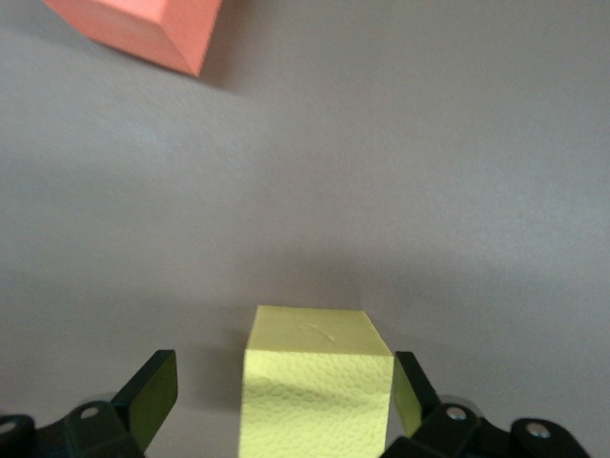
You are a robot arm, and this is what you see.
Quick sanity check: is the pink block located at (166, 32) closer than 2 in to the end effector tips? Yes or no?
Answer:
No
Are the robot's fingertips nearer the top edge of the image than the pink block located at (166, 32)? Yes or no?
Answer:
No
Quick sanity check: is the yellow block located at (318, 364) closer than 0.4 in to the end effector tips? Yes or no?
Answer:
No
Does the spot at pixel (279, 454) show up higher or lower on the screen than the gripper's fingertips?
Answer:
Lower
